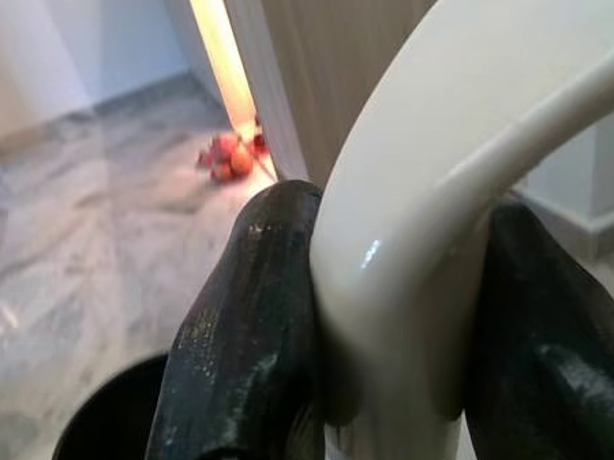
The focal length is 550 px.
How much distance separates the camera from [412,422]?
7.2 centimetres

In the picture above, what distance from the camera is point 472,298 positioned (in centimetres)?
6.3

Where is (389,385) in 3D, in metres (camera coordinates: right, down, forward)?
(0.010, 0.018, 0.066)

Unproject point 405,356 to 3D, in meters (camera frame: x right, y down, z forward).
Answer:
(0.011, 0.014, 0.063)

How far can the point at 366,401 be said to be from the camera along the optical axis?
0.227 feet

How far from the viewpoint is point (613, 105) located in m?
0.063

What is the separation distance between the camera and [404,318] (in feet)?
0.193

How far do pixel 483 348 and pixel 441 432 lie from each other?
1.8 centimetres

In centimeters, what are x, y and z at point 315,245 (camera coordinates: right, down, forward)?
(0.1, 0.2, 6.4)

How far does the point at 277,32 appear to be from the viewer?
1176mm

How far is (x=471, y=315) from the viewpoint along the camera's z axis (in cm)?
6.5

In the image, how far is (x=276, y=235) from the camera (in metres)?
0.068

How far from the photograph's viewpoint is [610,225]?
1.134 metres
